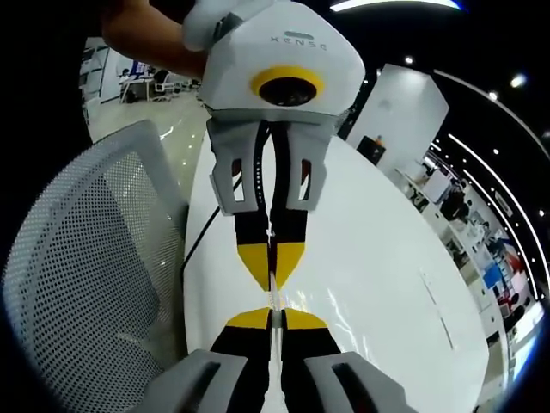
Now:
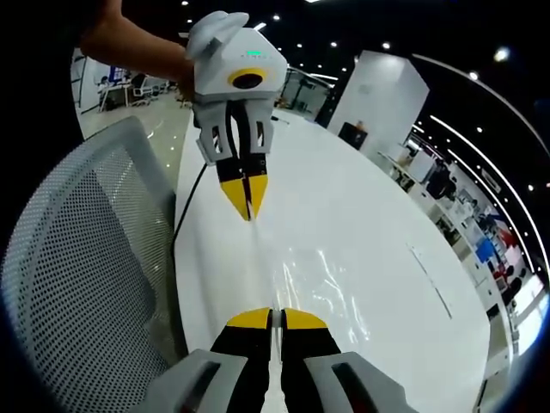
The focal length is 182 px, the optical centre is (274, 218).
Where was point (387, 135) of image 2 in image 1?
[404, 152]
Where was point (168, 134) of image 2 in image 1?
[187, 132]
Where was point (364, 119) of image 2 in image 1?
[383, 134]
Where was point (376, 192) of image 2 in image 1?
[392, 213]
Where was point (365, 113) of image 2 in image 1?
[385, 127]
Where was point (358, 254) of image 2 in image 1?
[369, 280]
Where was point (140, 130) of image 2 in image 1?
[153, 135]
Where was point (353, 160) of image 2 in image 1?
[371, 177]
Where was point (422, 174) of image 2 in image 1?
[437, 194]
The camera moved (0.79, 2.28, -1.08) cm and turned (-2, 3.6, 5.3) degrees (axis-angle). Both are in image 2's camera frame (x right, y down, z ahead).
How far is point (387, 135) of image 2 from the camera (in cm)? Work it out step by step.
Match in image 1: (404, 152)
Lens distortion: too large to triangulate
Estimated depth ≈ 193.5 cm
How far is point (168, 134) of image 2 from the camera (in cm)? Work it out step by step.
Match in image 1: (187, 132)
Lens distortion: too large to triangulate
Estimated depth ≈ 202.3 cm
